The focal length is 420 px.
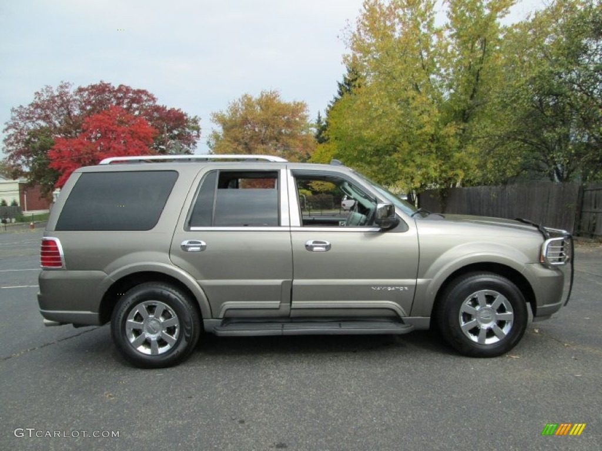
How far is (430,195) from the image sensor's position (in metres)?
21.0

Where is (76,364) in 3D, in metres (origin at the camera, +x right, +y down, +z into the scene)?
(-2.17, 1.35, 4.05)

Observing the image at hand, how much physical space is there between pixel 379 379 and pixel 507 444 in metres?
1.13

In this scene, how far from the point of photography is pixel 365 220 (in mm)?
4133

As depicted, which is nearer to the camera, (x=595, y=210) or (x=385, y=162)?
(x=595, y=210)

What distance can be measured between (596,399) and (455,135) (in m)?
14.9

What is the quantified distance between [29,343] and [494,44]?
56.6 feet

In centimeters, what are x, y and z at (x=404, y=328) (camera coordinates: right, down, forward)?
(95, 94, 382)

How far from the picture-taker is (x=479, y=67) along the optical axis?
52.3ft

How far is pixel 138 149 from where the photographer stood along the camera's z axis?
29609 millimetres

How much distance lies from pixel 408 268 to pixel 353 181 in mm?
1006

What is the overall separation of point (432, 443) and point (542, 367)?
1694 mm

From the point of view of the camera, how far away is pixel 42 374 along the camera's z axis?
12.6 ft

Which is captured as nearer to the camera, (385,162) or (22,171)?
(385,162)

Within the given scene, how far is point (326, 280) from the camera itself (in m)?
3.86

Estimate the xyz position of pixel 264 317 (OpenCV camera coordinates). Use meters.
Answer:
(-0.35, 0.87, 3.95)

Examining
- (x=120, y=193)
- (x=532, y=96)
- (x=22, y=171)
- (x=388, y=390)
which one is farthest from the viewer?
(x=22, y=171)

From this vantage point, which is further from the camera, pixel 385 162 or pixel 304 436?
pixel 385 162

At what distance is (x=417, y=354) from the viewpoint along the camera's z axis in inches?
161

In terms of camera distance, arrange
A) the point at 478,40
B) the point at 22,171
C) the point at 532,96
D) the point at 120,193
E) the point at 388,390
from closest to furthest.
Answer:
the point at 388,390 → the point at 120,193 → the point at 532,96 → the point at 478,40 → the point at 22,171

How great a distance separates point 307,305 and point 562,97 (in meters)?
10.4

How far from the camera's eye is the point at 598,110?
9992 millimetres

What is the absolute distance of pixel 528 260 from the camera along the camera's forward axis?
3871mm
